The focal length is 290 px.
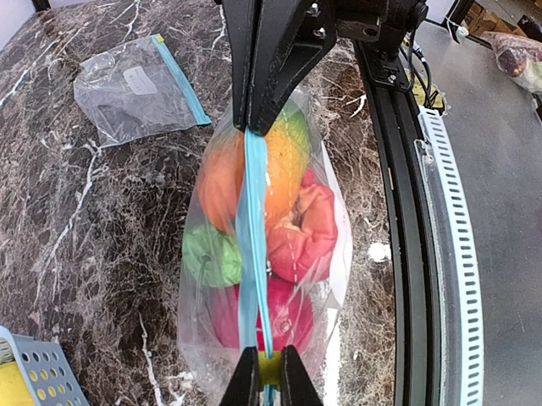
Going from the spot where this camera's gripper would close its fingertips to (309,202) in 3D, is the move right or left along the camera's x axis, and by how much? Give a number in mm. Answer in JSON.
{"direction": "right", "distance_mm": 24}

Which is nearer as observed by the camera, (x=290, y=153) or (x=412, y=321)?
(x=290, y=153)

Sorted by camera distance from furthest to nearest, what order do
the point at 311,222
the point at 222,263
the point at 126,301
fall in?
the point at 126,301, the point at 311,222, the point at 222,263

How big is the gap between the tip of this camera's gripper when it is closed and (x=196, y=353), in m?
0.162

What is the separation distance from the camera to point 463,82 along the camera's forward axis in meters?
0.427

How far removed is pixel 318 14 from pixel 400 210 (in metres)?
0.243

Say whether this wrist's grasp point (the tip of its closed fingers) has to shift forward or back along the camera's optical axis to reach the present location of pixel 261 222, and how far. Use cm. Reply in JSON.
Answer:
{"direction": "forward", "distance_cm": 2.1}

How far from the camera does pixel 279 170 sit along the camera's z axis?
0.440ft

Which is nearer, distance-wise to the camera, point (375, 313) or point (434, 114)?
point (375, 313)

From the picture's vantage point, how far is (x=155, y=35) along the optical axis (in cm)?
36.7

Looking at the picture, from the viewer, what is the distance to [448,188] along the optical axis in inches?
12.58

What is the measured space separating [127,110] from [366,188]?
279 mm

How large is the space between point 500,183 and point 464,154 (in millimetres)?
80

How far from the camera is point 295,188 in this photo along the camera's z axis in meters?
0.143

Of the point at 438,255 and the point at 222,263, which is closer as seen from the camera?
the point at 222,263

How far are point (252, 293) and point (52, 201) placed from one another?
11.07 inches

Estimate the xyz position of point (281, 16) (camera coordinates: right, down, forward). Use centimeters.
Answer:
(0.7, -7.5, 9.9)

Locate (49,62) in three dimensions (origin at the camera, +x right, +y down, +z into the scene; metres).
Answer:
(-0.358, -0.238, 0.352)

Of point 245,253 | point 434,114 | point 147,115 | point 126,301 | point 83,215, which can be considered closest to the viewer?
point 245,253

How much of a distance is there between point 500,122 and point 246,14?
537mm

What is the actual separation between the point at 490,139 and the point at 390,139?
0.720 feet

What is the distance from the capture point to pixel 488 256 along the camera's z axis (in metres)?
0.286

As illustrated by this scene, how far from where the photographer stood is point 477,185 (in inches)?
12.91

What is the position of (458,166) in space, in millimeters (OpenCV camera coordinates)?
(269, -53, 337)

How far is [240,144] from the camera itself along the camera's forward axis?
0.132 m

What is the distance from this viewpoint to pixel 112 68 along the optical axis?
1.072 ft

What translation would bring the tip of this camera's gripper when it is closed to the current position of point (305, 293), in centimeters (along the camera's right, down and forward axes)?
(2.0, -0.6, 5.8)
